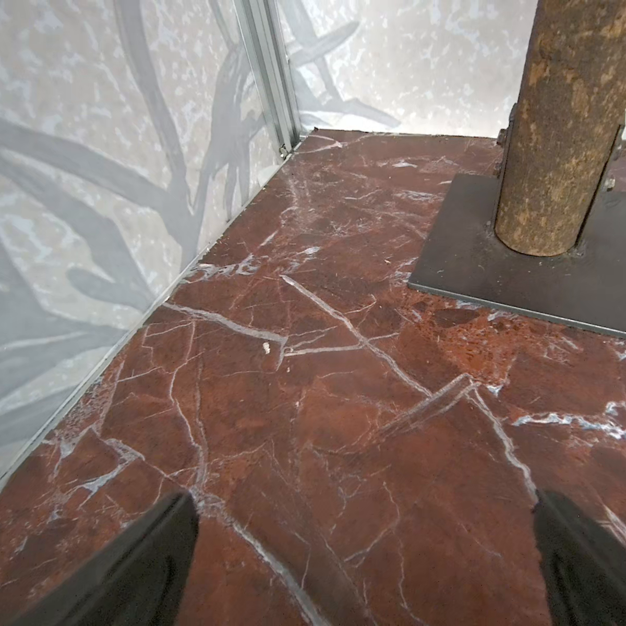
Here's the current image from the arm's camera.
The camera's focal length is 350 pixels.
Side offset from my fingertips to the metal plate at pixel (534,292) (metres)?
For the metal plate at pixel (534,292): 0.111 m right.
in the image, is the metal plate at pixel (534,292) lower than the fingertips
No.
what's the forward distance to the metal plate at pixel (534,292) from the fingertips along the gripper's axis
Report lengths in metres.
Roughly 0.144 m ahead of the tips.
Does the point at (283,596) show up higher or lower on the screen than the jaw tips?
In the shot, the point at (283,596) appears lower than the jaw tips.
